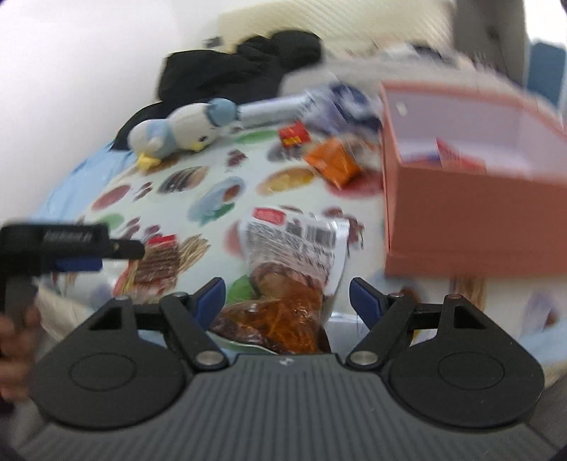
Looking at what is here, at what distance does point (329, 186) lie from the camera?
14.96 inches

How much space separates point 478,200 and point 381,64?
84.8 cm

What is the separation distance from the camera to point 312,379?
50 mm

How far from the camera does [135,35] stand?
51.81 inches

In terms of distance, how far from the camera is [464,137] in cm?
40.6

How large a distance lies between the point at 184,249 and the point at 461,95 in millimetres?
521

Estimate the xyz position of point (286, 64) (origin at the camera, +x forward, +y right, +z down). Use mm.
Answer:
(724, -2, -492)

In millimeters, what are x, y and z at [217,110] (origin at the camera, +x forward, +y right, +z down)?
(512, -149, -235)

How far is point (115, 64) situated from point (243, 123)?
1.426m

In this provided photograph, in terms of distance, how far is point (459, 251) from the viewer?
0.190 meters

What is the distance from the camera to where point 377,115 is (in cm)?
44.8

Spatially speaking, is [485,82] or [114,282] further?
[485,82]

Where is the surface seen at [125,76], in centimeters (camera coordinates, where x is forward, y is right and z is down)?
(133.8, -110.2, -98.3)

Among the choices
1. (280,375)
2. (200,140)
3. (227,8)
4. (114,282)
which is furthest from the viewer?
(227,8)

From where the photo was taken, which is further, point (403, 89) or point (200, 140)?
point (200, 140)

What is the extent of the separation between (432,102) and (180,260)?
0.482m

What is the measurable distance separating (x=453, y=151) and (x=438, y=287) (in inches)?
9.04

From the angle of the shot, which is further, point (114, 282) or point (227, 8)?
point (227, 8)

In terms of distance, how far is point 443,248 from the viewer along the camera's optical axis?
0.194 m

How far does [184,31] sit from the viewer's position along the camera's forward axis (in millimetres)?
1745

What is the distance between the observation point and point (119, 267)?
11.67 inches

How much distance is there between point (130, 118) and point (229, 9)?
1.572 meters

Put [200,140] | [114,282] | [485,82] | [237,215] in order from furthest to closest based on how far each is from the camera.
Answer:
[485,82] → [200,140] → [237,215] → [114,282]
